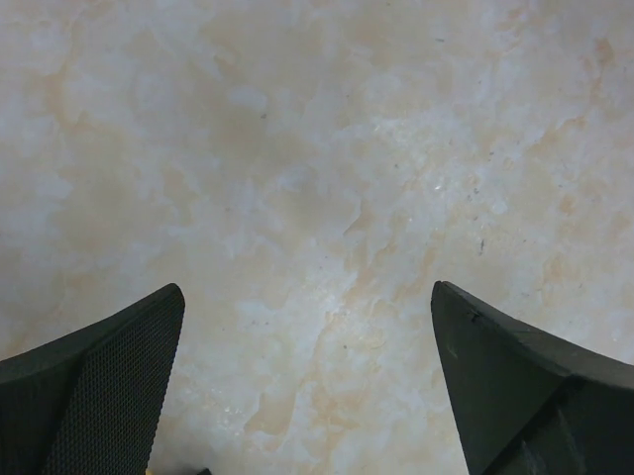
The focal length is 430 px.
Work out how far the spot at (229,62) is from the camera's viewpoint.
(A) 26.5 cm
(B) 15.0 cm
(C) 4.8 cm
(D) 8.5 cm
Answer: (A)
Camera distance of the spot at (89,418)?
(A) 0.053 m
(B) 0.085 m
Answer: (B)
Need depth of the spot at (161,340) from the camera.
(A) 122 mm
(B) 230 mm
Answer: (A)
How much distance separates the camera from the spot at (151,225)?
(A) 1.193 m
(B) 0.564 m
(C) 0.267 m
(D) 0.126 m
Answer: (C)
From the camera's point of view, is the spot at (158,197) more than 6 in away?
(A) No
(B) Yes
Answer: (B)
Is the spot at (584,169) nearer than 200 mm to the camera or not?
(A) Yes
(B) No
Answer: (B)
